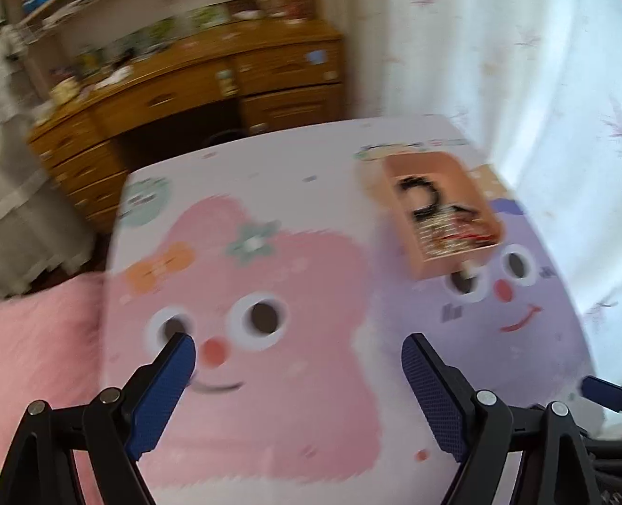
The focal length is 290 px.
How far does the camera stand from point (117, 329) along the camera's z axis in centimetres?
31.7

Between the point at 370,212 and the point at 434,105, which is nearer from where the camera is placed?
the point at 370,212

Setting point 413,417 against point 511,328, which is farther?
point 511,328

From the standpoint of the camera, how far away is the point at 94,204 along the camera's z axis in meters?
0.984

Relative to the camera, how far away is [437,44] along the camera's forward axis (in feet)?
1.441

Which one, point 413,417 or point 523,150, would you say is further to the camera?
point 523,150

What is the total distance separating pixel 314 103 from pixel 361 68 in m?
0.246

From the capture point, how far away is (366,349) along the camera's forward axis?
296mm

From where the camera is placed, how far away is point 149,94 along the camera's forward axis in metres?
0.708

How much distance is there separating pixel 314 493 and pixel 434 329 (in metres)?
0.222

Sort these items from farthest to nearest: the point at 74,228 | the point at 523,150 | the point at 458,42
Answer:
1. the point at 74,228
2. the point at 458,42
3. the point at 523,150

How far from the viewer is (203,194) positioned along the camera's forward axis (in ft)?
1.420

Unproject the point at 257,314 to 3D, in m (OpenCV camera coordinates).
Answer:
(-0.061, 0.071, 0.324)

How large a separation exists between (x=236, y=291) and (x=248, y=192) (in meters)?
0.163

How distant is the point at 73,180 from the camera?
85.3 cm

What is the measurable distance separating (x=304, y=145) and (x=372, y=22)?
1.274ft

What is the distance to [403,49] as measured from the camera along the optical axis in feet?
1.524

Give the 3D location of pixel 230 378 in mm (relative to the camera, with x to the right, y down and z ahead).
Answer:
(-86, 137, 286)

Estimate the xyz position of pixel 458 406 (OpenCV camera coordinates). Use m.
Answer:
(0.044, 0.045, 0.068)

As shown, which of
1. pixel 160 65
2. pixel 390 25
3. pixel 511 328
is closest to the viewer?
pixel 511 328

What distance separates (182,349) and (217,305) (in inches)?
9.52

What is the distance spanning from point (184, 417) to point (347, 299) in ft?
0.761

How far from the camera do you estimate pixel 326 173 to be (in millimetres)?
439
